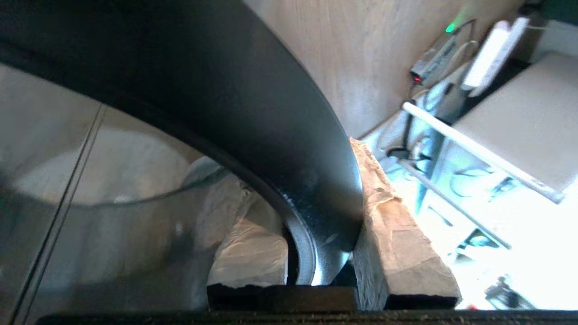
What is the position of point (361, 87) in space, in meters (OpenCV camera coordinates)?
(0.261, -0.280, 1.065)

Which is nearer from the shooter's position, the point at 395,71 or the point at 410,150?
the point at 395,71

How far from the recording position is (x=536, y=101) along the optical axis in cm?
142.7

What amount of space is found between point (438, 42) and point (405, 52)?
0.198 m

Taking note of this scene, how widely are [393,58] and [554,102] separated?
3.185 feet

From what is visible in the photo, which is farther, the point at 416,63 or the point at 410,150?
the point at 410,150

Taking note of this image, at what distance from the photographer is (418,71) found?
1.166 m

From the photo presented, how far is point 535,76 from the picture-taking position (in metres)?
1.507

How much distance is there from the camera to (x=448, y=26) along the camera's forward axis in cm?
113.4

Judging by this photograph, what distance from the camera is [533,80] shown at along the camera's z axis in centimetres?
149.7

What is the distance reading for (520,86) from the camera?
1.499 m

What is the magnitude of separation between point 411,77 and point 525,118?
676mm

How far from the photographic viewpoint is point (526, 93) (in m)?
1.468

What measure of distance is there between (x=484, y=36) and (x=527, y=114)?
44.2cm

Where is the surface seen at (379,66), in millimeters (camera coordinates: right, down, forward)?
(323, -352, 1049)

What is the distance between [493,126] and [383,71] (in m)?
0.744

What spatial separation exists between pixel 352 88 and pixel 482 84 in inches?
35.16

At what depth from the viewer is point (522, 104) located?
4.719 feet

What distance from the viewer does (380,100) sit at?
1.195 metres

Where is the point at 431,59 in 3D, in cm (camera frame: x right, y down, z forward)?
(56.9, -41.8, 115.4)
